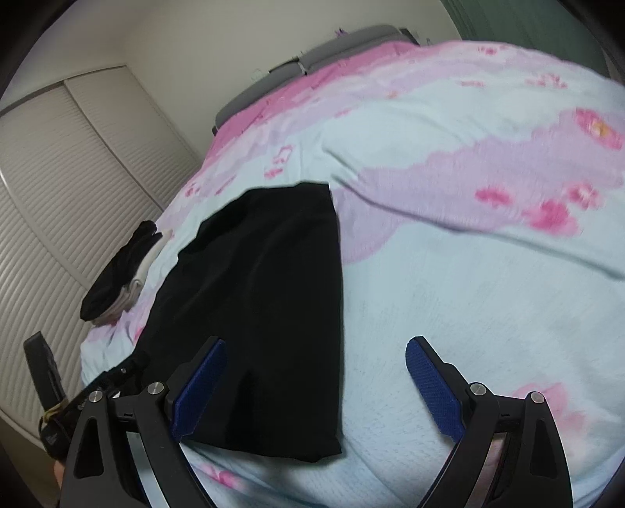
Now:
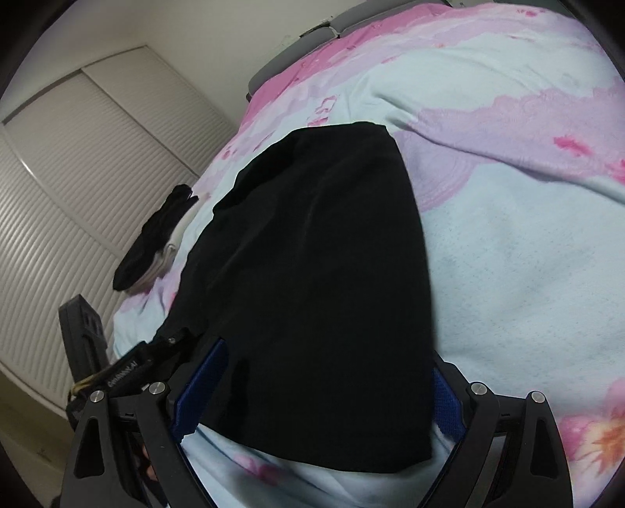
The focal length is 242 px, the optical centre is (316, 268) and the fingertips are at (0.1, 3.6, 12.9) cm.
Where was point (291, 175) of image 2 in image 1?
[245, 231]
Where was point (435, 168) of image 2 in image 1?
[365, 227]
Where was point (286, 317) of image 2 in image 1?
[240, 352]
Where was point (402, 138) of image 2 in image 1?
[342, 197]
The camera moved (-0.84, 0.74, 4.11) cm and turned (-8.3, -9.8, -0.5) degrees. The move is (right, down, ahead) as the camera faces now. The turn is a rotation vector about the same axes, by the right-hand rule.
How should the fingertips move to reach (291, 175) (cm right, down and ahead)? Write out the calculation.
Match in image 1: (245, 231)
Lens distortion: too large to triangulate
Depth by eye ~ 20.4 cm
Right of the camera ~ -2.3 cm
Down from the camera ~ -8.4 cm
From the fingertips = (right, down, depth) - fingertips = (-2.3, -8.4, 20.4) - (0.1, 3.6, 12.9) = (-2.4, -12.0, 7.5) cm
Between the fingers? no
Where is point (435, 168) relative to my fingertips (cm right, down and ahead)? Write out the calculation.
Match in image 1: (365, 227)
Lens distortion: too large to triangulate
Depth by eye ~ 14.5 cm
Right of the camera ~ 8.4 cm
Down from the camera ~ -7.1 cm
From the fingertips = (right, down, depth) - fingertips = (8.4, -7.1, 14.5) - (0.1, 3.6, 12.9) = (8.3, -10.7, 1.6) cm
Between the fingers? no
